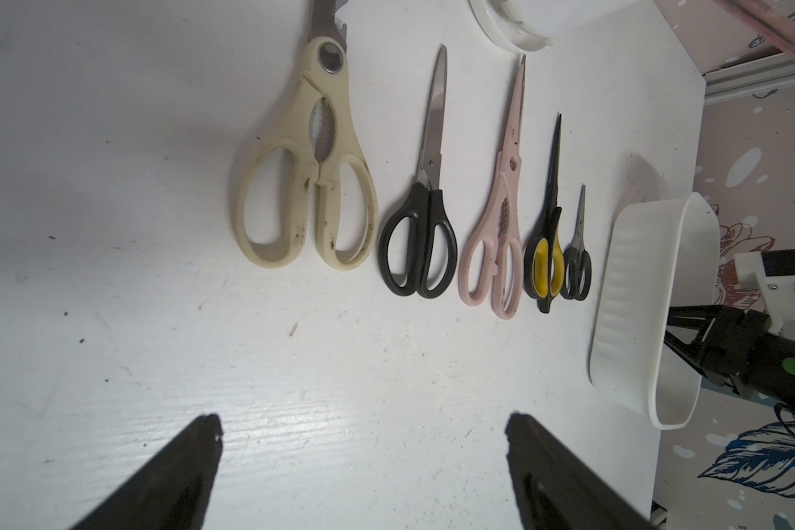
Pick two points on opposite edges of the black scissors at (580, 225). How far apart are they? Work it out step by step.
Real size ≈ 11.8 cm
Edge pixels: (575, 299), (583, 184)
Size in the image = √((583 − 575)² + (299 − 184)²) = 115 px
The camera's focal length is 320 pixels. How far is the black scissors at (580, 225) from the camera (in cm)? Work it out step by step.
Distance from the camera = focal length × real size ÷ size in the image = 320 × 11.8 ÷ 115 = 32.8 cm
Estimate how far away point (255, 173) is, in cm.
16.9
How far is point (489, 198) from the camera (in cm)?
26.9
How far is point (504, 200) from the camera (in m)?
0.271
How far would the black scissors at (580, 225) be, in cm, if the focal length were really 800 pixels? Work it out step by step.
Distance from the camera = focal length × real size ÷ size in the image = 800 × 11.8 ÷ 115 = 82.1 cm
